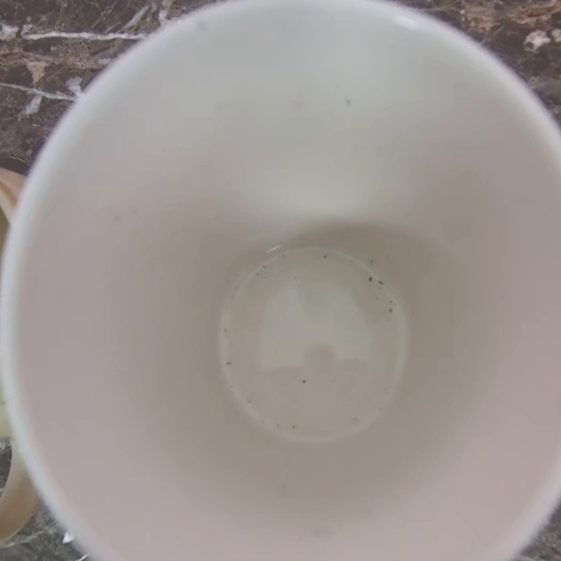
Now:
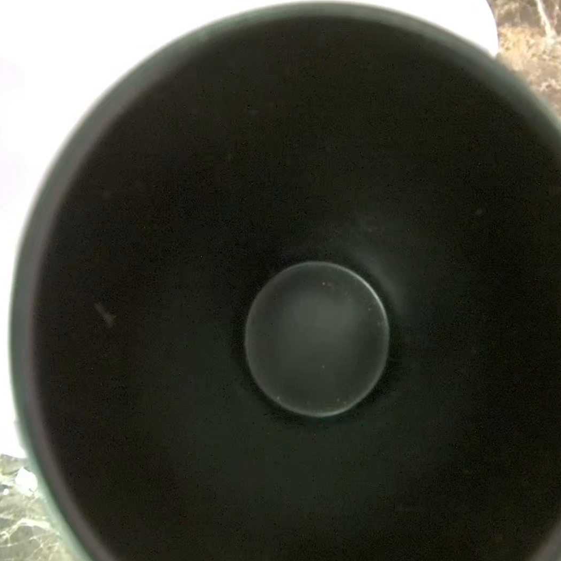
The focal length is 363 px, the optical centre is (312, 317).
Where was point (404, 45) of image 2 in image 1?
moved
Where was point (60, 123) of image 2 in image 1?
out of view
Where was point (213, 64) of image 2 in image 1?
moved
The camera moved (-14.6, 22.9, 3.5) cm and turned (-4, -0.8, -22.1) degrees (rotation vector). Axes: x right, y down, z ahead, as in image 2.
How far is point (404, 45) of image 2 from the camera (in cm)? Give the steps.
Same point in image 1: it moved, so can't triangulate
Depth by eye ≈ 5.5 cm
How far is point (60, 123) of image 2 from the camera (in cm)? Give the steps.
Same point in image 1: out of view, so can't triangulate
Depth by eye ≈ 15.9 cm
